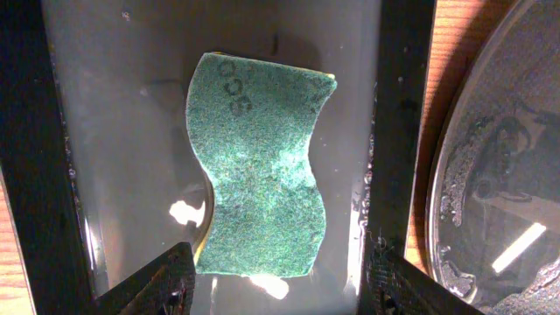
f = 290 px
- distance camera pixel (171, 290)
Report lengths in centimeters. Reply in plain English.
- It's 7.9 centimetres away.
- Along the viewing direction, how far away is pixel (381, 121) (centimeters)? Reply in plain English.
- The camera is 16.5 centimetres from pixel (381, 121).
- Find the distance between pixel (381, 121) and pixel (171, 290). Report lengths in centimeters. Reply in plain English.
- Best guess: 13.7 centimetres.
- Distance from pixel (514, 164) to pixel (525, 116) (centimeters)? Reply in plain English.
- They're about 3.6 centimetres apart.
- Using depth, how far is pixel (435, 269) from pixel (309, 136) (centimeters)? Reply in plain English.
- Looks like 15.2 centimetres.
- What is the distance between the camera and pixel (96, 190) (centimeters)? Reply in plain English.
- I'd estimate 15.7 centimetres.
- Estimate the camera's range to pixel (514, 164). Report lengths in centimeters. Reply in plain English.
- 21.1 centimetres from the camera.
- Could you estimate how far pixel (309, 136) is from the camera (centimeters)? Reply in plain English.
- Approximately 15.3 centimetres.
